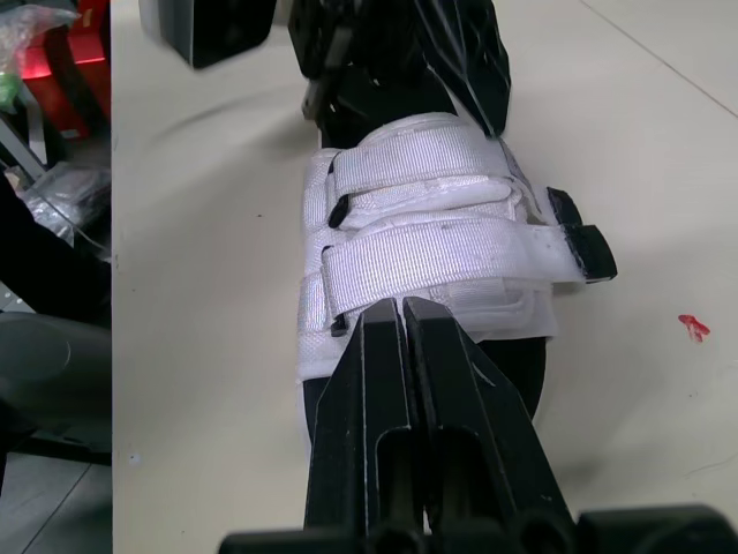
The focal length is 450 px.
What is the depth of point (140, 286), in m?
0.219
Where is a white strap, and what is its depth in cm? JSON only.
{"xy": [390, 262], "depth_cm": 14.7}
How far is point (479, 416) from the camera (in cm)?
6.3
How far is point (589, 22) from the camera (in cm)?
34.4
